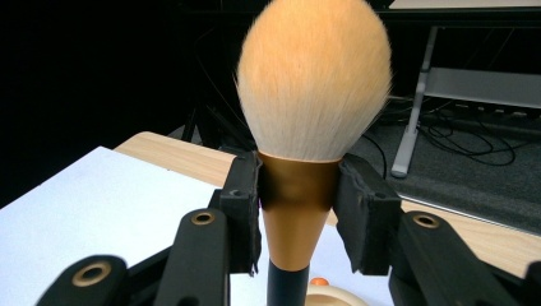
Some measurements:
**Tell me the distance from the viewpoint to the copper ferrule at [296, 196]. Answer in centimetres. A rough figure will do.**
9 centimetres

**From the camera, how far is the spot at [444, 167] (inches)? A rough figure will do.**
53 inches

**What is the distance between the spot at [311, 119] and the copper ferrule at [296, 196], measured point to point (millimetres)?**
26 millimetres

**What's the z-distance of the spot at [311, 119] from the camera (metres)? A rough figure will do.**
0.07 metres

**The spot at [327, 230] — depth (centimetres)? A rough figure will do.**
35 centimetres

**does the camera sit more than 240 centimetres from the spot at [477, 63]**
no

